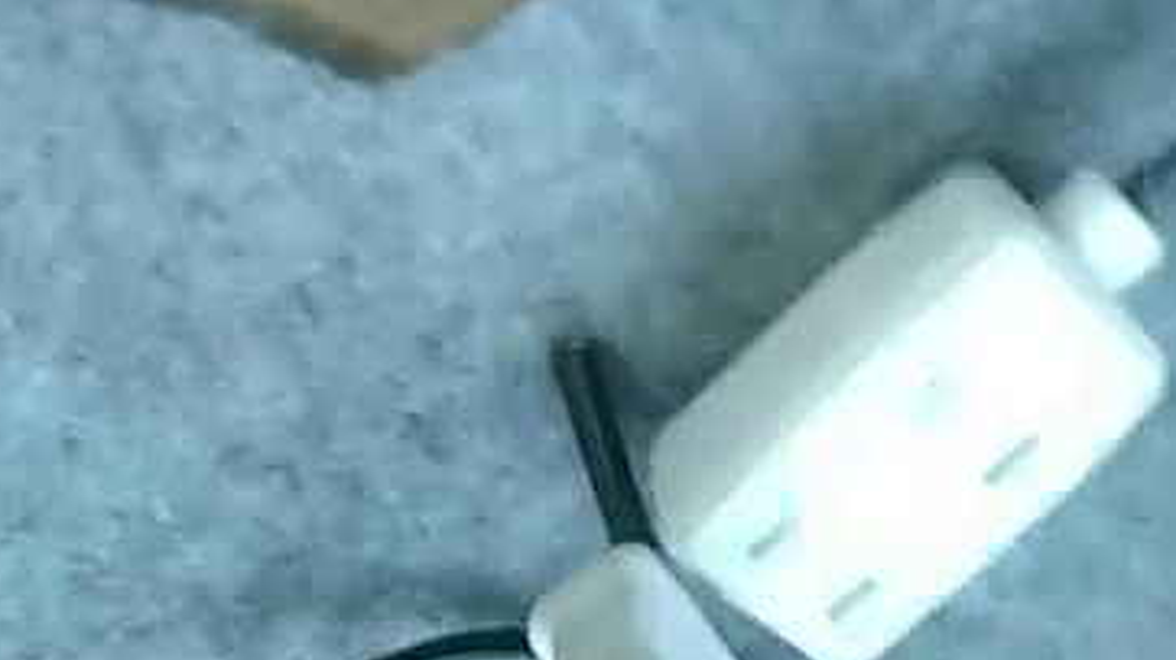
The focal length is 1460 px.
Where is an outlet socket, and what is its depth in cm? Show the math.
Location: (907, 453)
Endpoints: (718, 592), (1131, 216)
Size in pixels = sqrt((1131 - 718)^2 + (592 - 216)^2) = 559 px
Physical size: about 5.9 cm
Distance from the camera = focal length * physical size / size in pixels = 1460 * 5.9 / 559 = 15.4 cm
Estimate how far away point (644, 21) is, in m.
0.148
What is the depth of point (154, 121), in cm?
14.6
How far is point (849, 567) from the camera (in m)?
0.157
